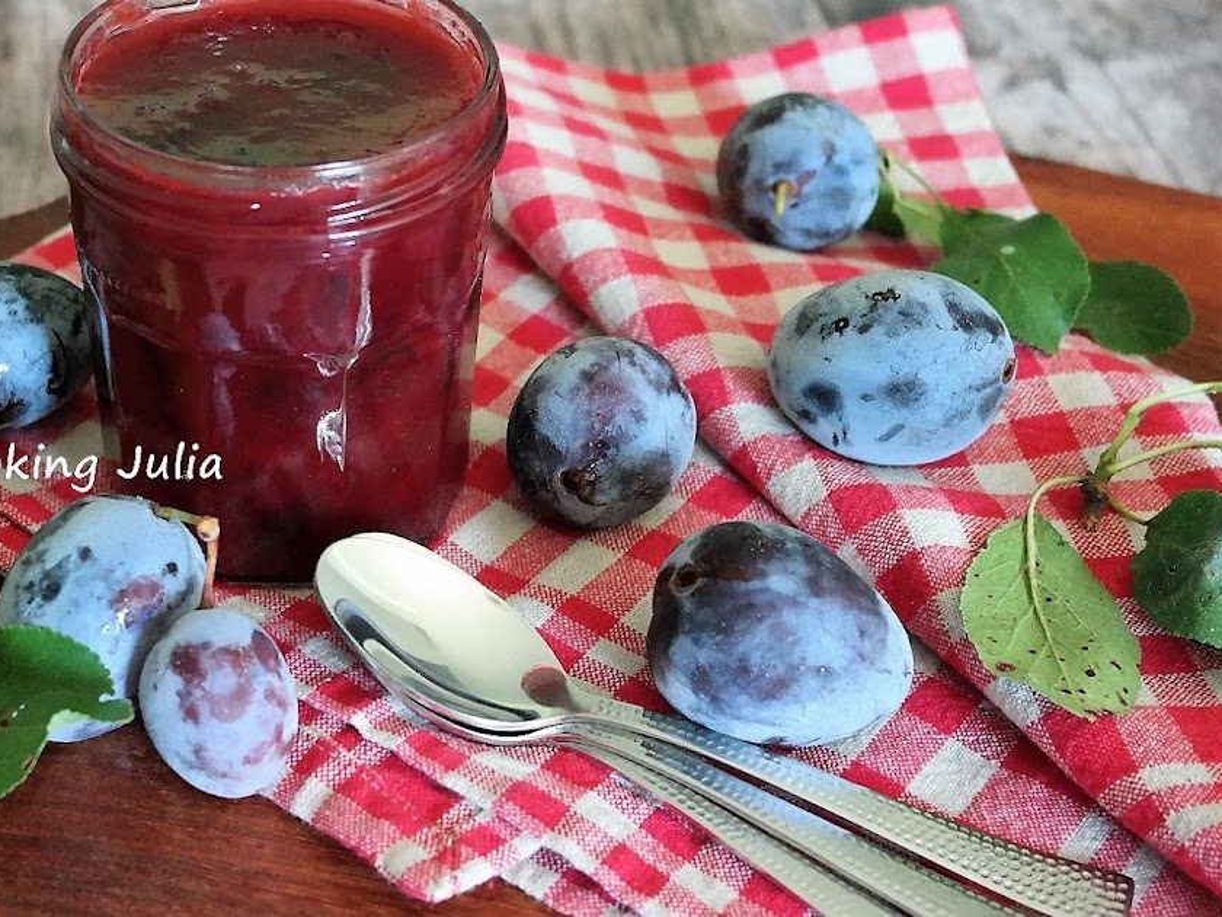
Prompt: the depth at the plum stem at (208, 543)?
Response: The plum stem at (208, 543) sits about 39.0 centimetres away.

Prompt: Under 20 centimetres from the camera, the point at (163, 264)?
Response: no

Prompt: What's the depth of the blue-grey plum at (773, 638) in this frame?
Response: About 37.2 centimetres.

